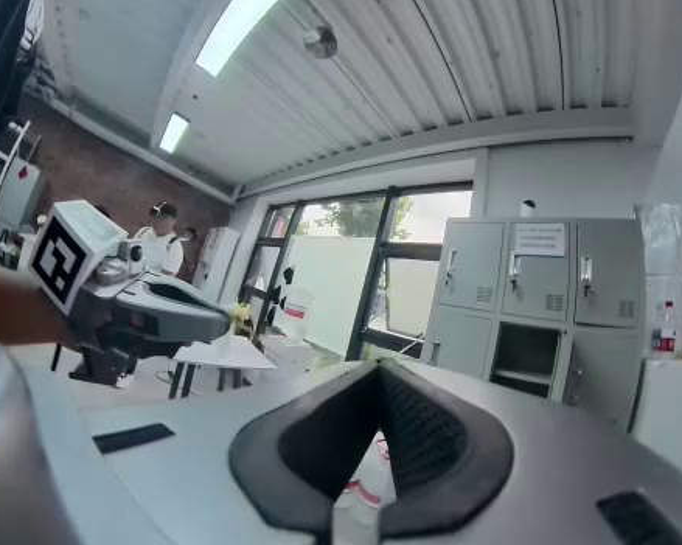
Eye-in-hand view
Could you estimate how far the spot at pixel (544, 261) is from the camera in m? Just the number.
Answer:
0.76
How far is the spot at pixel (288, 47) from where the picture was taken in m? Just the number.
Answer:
1.34
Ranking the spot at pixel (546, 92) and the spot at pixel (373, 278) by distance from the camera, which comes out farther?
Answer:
spot at pixel (373, 278)
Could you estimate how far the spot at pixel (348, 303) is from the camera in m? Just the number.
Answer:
2.46
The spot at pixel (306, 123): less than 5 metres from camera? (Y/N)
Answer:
Y
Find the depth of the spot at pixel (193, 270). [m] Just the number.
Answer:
4.42
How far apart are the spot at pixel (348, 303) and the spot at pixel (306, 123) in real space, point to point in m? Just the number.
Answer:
1.95
